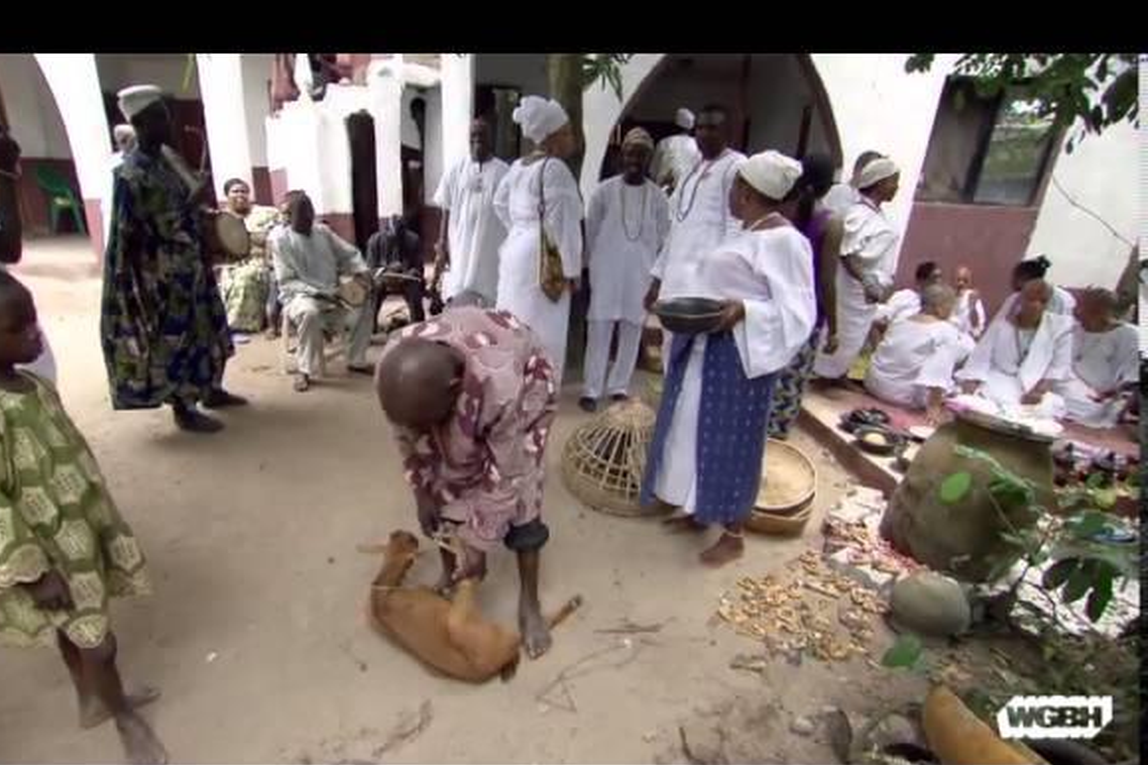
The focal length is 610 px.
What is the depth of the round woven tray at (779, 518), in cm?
289.5
